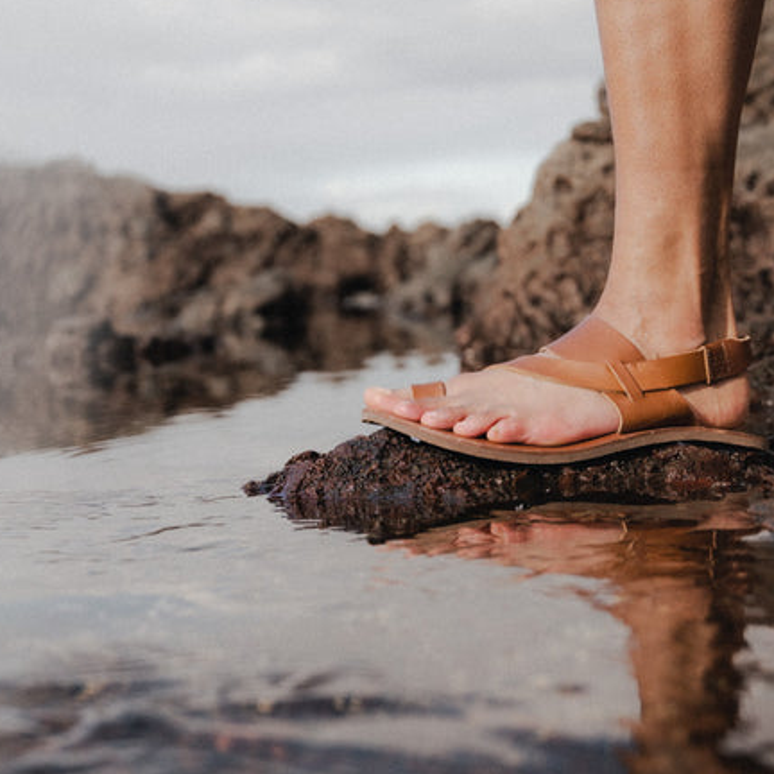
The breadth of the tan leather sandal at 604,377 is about 9 centimeters.
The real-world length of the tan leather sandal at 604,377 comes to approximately 25 centimeters.
